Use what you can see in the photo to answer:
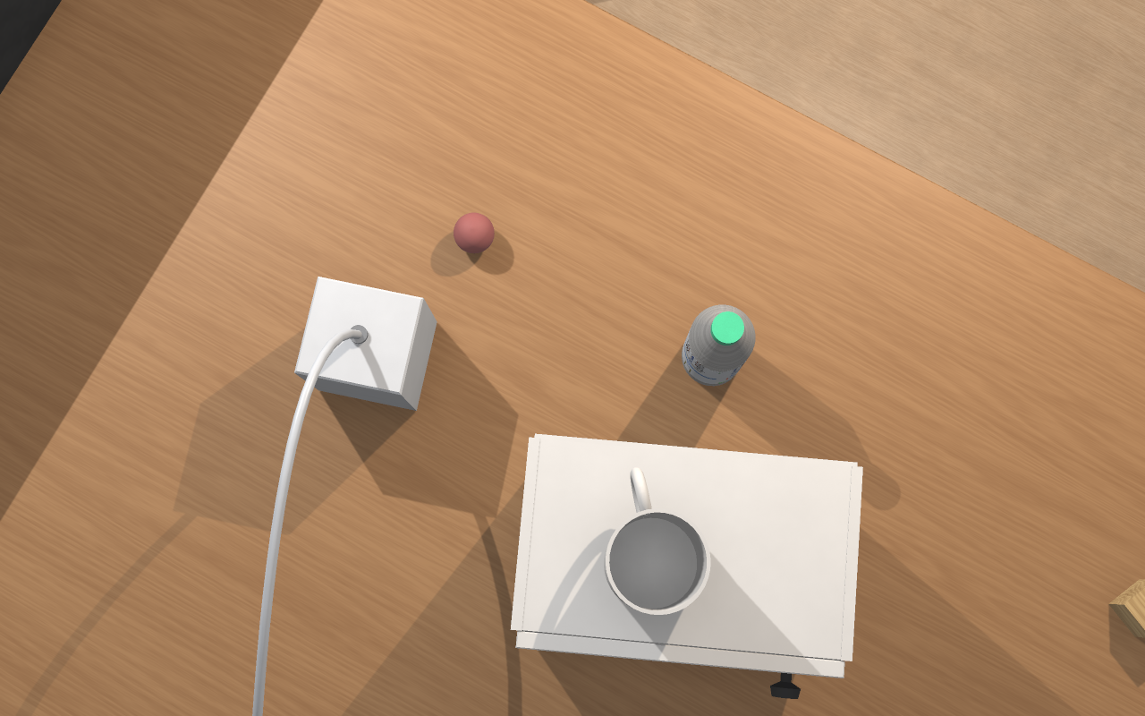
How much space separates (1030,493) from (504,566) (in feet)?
1.79

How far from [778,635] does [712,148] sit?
56.3 centimetres

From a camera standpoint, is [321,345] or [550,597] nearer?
[550,597]

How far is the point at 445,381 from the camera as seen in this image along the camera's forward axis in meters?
1.42

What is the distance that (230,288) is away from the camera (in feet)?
4.70

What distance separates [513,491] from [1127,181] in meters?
1.26

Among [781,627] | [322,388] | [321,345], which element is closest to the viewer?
[781,627]

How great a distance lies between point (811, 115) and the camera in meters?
2.16

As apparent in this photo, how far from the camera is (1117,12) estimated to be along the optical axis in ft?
7.17

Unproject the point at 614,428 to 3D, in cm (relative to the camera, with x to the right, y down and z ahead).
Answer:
(4.3, 7.3, 140.6)

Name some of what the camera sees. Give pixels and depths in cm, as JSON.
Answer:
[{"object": "ball", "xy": [473, 233], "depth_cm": 139.8}]

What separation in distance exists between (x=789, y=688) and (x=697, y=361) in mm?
319

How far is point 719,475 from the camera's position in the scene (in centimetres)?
114.7

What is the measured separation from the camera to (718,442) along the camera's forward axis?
4.602 ft

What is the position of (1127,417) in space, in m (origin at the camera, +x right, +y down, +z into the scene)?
(0.575, 0.062, 1.403)

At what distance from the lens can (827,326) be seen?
142.2 centimetres

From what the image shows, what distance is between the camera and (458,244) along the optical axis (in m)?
1.41

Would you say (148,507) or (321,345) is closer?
(321,345)
